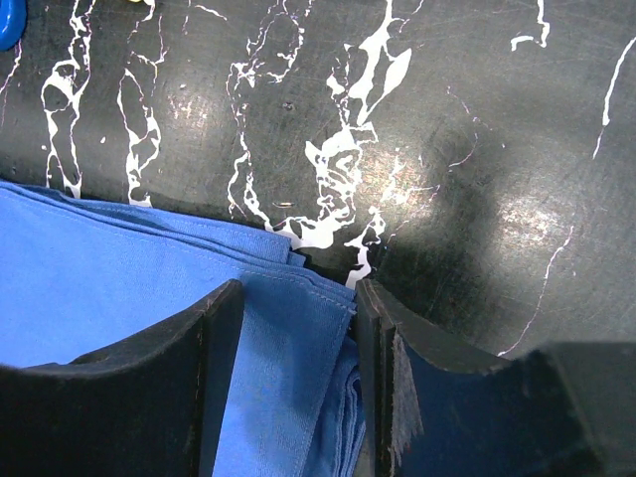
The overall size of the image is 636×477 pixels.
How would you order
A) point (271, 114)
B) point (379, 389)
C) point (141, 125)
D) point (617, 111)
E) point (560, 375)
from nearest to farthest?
1. point (560, 375)
2. point (379, 389)
3. point (617, 111)
4. point (271, 114)
5. point (141, 125)

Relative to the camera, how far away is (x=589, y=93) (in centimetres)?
12.2

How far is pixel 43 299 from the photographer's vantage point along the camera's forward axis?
0.18 metres

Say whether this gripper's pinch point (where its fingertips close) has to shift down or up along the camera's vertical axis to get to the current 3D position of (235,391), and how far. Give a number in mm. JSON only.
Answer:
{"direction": "down", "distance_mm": 44}

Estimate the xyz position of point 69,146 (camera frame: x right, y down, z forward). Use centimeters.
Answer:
(-12.3, -4.7, 19.1)

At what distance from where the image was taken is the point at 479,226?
0.14 m

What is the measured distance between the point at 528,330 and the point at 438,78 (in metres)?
0.09

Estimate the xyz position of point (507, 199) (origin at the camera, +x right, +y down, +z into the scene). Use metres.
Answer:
(0.065, -0.015, 0.133)

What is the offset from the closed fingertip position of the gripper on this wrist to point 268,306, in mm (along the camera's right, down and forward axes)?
(-11, 8, 1)

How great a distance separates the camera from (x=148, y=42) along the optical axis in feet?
0.56

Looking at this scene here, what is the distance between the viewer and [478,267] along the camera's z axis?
0.457ft

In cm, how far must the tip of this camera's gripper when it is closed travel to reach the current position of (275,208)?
3.4

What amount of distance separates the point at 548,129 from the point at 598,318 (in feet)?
0.21

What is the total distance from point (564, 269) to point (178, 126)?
0.529 feet

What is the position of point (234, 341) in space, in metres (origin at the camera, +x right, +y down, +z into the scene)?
(-0.029, 0.034, 0.132)

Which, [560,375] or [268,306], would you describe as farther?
[268,306]

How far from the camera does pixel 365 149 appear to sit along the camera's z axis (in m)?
0.15

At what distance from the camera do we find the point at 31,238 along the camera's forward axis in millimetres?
175

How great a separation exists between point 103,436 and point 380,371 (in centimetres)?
6.3

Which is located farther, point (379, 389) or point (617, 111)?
point (617, 111)

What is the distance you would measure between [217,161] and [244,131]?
0.71 inches

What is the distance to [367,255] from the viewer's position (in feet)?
0.50

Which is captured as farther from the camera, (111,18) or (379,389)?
(111,18)

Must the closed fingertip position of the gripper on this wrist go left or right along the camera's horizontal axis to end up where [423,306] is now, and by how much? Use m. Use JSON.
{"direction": "right", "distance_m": 0.048}

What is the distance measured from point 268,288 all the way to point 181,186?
64 mm

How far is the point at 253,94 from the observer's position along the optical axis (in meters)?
0.16

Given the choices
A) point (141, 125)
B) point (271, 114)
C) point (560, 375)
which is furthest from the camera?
point (141, 125)
